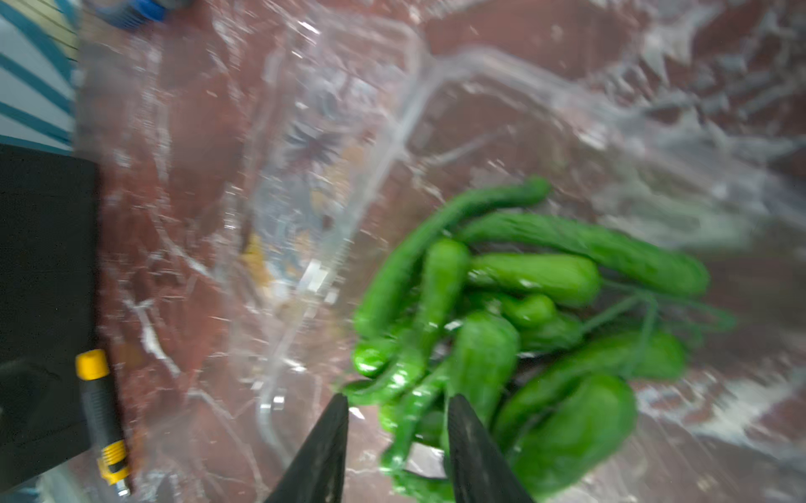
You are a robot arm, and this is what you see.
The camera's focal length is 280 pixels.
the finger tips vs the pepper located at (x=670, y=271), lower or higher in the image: lower
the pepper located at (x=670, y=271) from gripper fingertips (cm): 10
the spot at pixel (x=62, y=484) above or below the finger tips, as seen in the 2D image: below
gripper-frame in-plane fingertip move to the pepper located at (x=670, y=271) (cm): right 9 / up 4
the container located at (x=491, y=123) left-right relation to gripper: right
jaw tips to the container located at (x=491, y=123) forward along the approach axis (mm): 86
